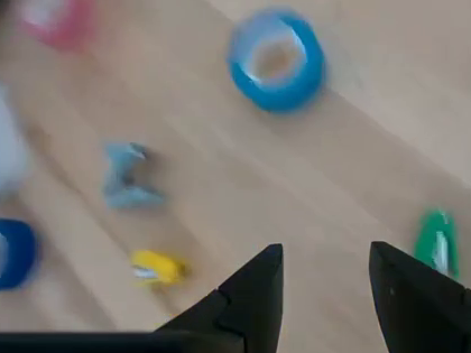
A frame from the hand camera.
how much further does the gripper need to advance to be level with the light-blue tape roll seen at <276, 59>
18.8 centimetres
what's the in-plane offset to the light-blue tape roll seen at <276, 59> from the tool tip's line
2.0 centimetres left and 5.6 centimetres up
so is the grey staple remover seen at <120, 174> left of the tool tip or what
yep
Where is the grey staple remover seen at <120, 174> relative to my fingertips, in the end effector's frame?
13.8 centimetres left, 2.5 centimetres down and 16.5 centimetres forward
